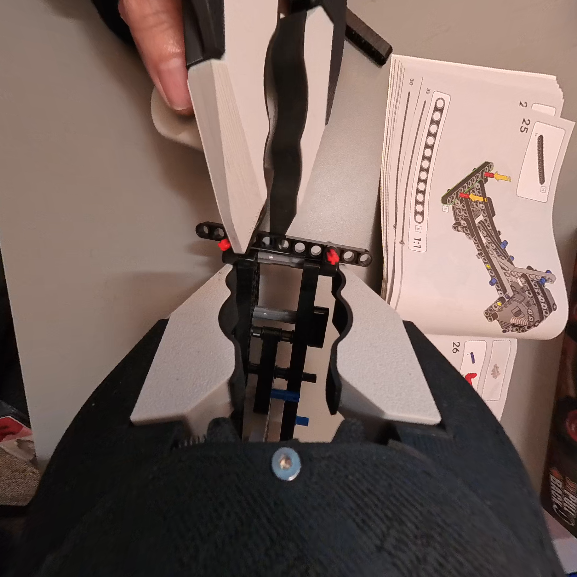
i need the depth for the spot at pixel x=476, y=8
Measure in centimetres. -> Roughly 17.1 cm
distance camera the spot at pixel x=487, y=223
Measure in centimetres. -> Roughly 18.8 cm
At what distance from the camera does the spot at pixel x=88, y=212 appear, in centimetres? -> Roughly 16.1 cm
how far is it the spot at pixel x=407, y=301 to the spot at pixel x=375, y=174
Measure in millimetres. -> Roughly 92 mm
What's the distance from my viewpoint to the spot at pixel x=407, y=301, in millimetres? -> Roughly 172 mm
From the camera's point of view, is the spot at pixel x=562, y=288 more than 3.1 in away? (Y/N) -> Y
